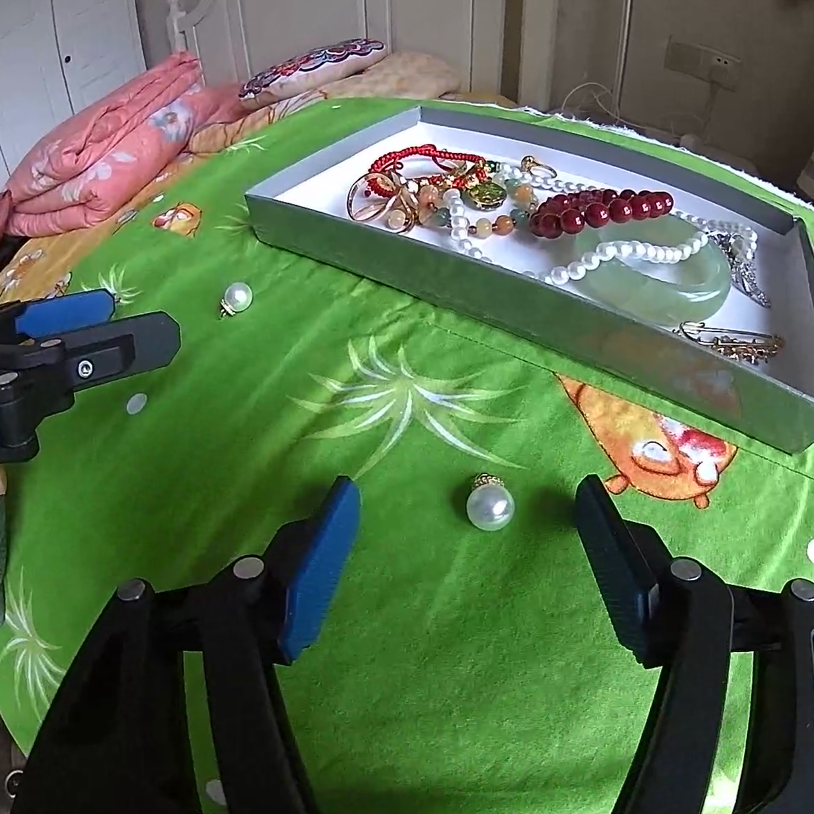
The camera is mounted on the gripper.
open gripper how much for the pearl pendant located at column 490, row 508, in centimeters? I'd put it at 1.4 centimeters.
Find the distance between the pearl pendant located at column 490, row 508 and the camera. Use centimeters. The camera is 11.5 centimeters from the pearl pendant located at column 490, row 508.
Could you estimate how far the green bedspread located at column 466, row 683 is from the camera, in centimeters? Maybe 9.2 centimeters.
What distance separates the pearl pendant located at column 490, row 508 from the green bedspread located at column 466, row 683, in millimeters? They're about 51 millimeters apart.
